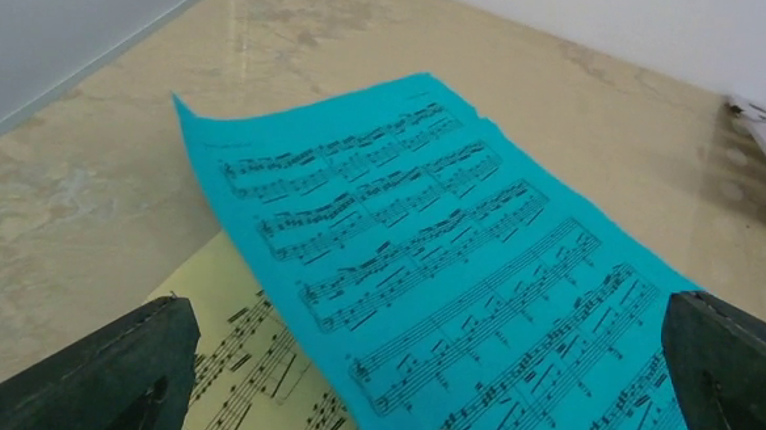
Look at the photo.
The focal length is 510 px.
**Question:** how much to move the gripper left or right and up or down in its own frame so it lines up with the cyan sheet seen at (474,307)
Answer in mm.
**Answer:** Right: 23 mm, down: 105 mm.

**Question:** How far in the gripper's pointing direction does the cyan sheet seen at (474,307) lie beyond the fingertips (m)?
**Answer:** 0.12 m.

